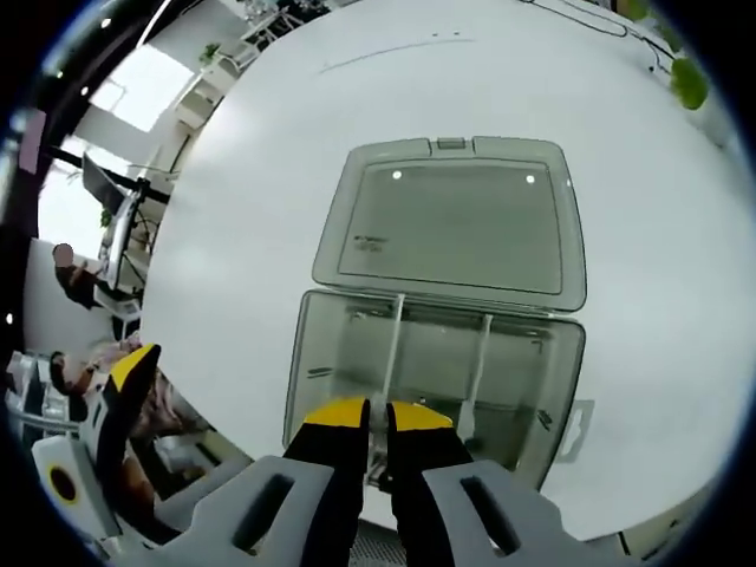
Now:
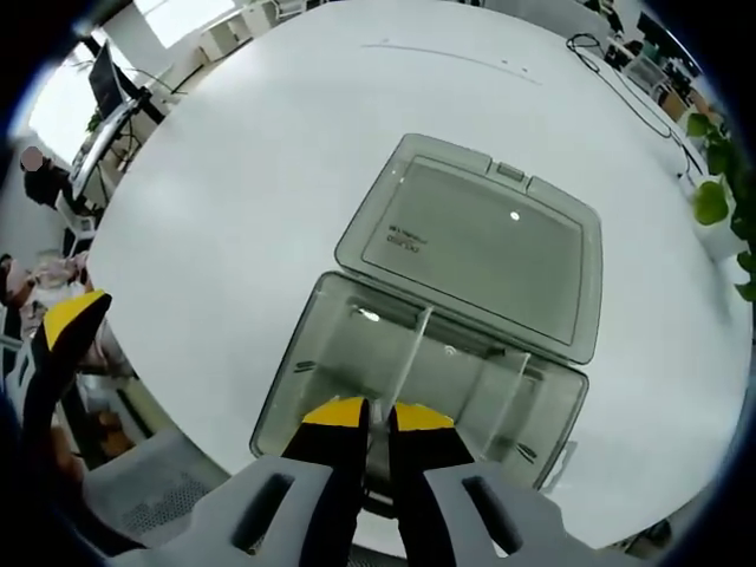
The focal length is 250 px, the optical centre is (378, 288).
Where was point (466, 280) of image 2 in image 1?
[428, 262]
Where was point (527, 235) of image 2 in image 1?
[488, 196]
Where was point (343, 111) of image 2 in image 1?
[307, 145]
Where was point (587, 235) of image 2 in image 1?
[553, 171]
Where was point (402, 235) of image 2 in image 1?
[365, 241]
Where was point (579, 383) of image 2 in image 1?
[575, 333]
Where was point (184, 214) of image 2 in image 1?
[209, 275]
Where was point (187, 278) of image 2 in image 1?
[224, 326]
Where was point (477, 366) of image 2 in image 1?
[473, 338]
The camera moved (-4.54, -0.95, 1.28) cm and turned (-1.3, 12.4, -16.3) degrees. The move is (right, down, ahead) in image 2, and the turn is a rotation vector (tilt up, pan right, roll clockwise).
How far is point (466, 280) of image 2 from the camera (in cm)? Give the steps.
Match in image 1: (428, 262)
Lens distortion: small
With the camera's turn undone = (428, 262) rotated by (1.3, -12.4, 16.3) degrees = (380, 264)
Parallax in x = 380 − 466 = -86 px
Pixels from centre = 380 − 378 = 2 px
Depth = (focal length × move right − pixels from centre × move ahead) ÷ parallax = (250 × (-4.54) − 2 × 1.28) ÷ (-86) = (-1135 − 2.56) ÷ (-86) = -1137.56 ÷ (-86) = 13.2 cm
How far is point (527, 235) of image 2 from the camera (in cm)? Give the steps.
Match in image 1: (488, 196)
Lens distortion: too large to triangulate
Depth ≈ 13.5 cm
